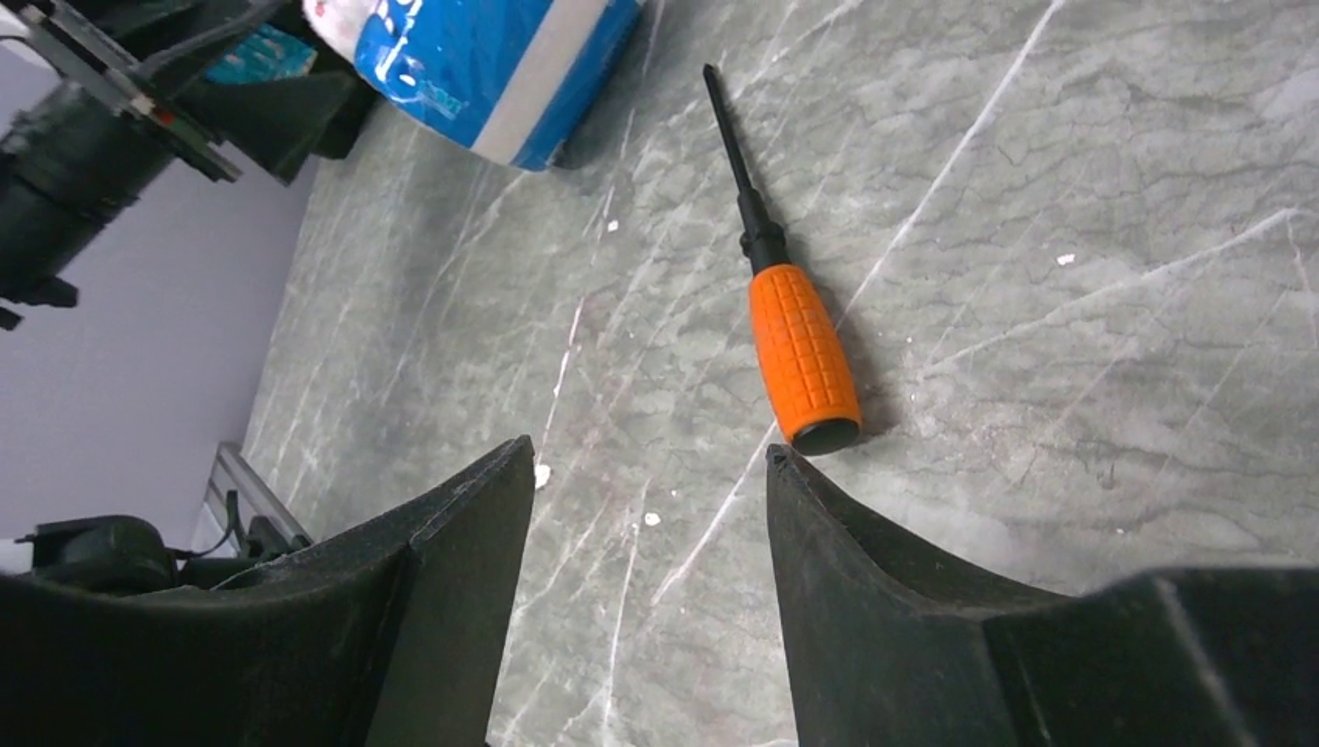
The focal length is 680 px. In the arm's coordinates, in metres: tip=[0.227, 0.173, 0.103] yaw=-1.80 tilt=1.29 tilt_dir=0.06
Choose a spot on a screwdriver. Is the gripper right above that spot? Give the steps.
Screwdriver: pixel (798, 349)
Spot straight below the gripper: (860, 492)
Error right in the image ≈ -0.003 m
Error up in the image ≈ 0.042 m
Image right, in the arm's axes = (cos(yaw), sin(yaw)) = (cos(-1.80), sin(-1.80)) = (-0.227, -0.974)
Image up, in the arm's axes = (-sin(yaw), cos(yaw)) = (0.974, -0.227)
Move = error right × image right + error up × image up = -0.003 × (-0.227, -0.974) + 0.042 × (0.974, -0.227) = (0.042, -0.007) m
Target = tip + move = (0.227, 0.173) + (0.042, -0.007) = (0.269, 0.166) m
Length of the move = √(0.042² + (-0.007)²) = 0.043 m
Lined up (within 0.02 m)? 0.043 ≥ 0.02, so no
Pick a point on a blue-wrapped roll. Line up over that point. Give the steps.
Blue-wrapped roll: pixel (492, 66)
Spot straight below the gripper: (860, 492)
Error right in the image ≈ -0.118 m
Error up in the image ≈ 0.188 m
Image right, in the arm's axes = (cos(yaw), sin(yaw)) = (cos(-1.80), sin(-1.80)) = (-0.227, -0.974)
Image up, in the arm's axes = (-sin(yaw), cos(yaw)) = (0.974, -0.227)
Move = error right × image right + error up × image up = -0.118 × (-0.227, -0.974) + 0.188 × (0.974, -0.227) = (0.210, 0.072) m
Target = tip + move = (0.227, 0.173) + (0.210, 0.072) = (0.437, 0.245) m
Length of the move = √(0.210² + 0.072²) = 0.222 m
Already lined up (within 0.02 m)? 0.222 ≥ 0.02, so no
